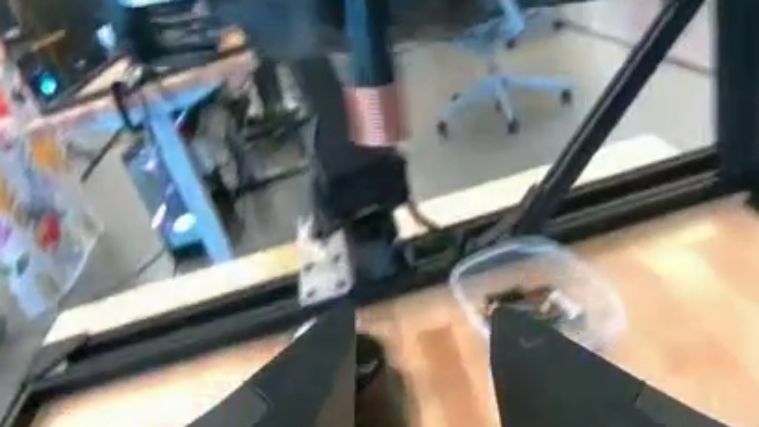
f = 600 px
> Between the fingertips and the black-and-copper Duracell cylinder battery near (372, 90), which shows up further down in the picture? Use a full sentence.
The fingertips are further down in the picture.
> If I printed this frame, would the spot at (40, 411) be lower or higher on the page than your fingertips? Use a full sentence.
The spot at (40, 411) is lower in the frame.
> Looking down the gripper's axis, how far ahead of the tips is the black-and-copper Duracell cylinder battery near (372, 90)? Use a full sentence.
Only counting the approach direction, the black-and-copper Duracell cylinder battery near (372, 90) is forward of the fingertip plane by 10.4 cm.
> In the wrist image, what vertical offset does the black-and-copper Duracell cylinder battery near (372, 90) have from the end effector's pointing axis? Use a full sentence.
The gripper's vertical error to the black-and-copper Duracell cylinder battery near (372, 90), expressed in its own frame, is 3.0 cm up.
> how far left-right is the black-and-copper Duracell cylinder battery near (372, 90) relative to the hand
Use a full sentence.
In the left-right direction, the black-and-copper Duracell cylinder battery near (372, 90) is displaced from the claw by 1.1 cm to the left.
